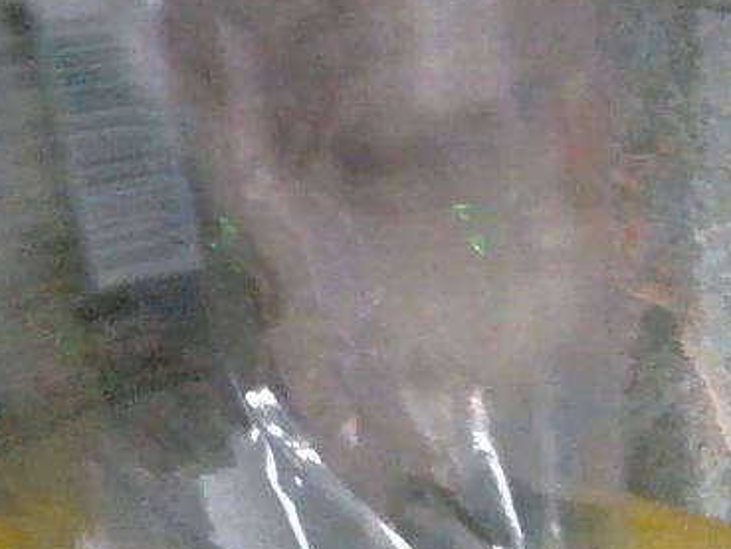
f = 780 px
Seen from the camera, the surface at x=315, y=314 lies at a depth of 3 in.
The distance between the lens and the surface at x=256, y=222 is 3 in.
The surface at x=692, y=222 sits 3 in from the camera.
In camera coordinates, the surface at x=529, y=502 has a depth of 3 in.
